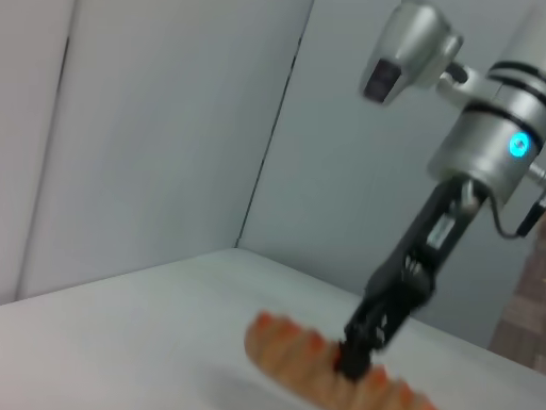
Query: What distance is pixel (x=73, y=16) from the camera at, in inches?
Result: ~19.4 in
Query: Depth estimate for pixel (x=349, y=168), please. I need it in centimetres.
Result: ~86.2 cm
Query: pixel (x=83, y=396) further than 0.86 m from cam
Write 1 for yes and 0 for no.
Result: 0
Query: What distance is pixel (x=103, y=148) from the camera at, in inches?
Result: ~22.4 in
